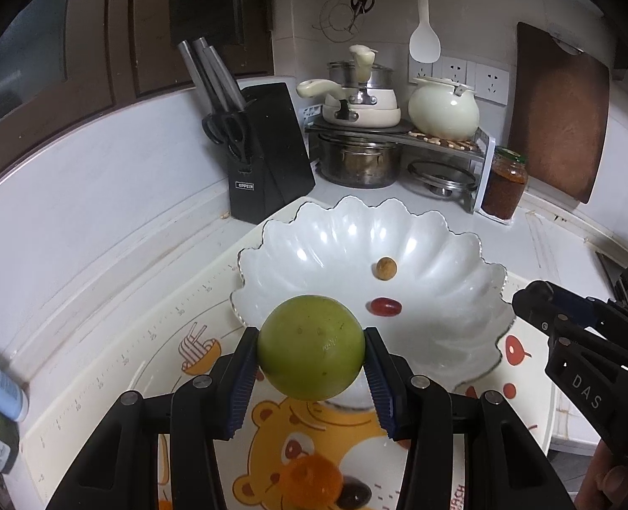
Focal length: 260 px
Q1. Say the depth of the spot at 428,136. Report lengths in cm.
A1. 45.3 centimeters

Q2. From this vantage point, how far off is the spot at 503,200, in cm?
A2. 42.3 centimeters

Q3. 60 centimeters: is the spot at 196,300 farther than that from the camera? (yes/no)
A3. No

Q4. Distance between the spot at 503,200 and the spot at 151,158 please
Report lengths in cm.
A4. 65.2 centimeters

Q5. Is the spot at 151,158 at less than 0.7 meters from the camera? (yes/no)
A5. Yes

